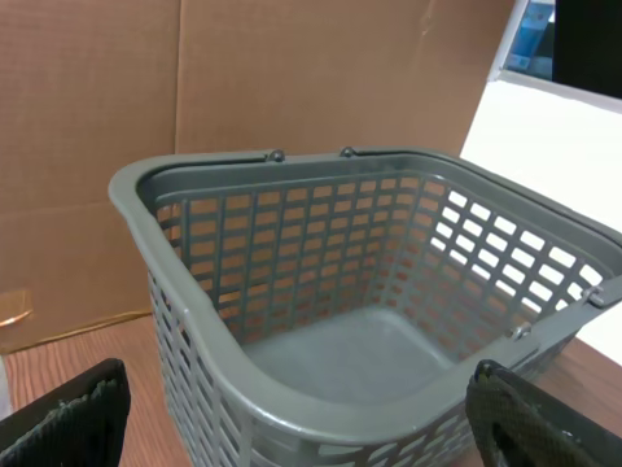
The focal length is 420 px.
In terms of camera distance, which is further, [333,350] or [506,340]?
[333,350]

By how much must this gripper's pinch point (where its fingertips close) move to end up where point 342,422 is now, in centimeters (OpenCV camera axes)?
(1.7, 4.1, 7.3)

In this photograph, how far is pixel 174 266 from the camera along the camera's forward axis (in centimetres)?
23.3

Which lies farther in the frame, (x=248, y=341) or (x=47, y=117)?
(x=248, y=341)

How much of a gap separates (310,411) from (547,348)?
0.159 metres

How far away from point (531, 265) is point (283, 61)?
37.4 cm

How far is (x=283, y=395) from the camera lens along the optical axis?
17.4 centimetres

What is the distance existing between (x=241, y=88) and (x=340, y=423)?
42.2 cm

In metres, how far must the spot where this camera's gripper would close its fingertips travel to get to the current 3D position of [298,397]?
0.086

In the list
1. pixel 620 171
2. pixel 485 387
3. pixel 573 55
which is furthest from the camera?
pixel 573 55

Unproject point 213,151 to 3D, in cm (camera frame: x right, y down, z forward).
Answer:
(-12.0, -10.1, 51.4)

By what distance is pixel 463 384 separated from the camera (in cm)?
20.1

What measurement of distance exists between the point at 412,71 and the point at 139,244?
0.548m

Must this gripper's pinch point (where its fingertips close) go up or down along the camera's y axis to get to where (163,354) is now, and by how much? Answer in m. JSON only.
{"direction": "down", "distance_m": 0.070}

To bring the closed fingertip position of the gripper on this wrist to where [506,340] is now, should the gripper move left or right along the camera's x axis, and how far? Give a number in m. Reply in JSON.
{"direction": "right", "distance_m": 0.112}

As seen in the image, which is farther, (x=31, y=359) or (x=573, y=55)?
(x=573, y=55)

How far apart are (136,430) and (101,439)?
0.405m

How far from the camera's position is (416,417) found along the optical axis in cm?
17.7

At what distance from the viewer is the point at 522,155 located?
778 millimetres

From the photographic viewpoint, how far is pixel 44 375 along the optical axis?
18.27 inches

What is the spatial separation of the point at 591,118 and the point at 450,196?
0.341 m

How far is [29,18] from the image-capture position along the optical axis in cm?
34.5

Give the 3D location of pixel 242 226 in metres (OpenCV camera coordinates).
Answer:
(-0.070, -0.007, 0.428)

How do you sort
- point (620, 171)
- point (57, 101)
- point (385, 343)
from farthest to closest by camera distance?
point (620, 171) > point (385, 343) > point (57, 101)

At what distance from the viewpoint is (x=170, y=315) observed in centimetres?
28.5

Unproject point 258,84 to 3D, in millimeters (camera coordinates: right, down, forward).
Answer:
(-64, -179, 507)

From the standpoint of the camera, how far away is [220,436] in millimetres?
260
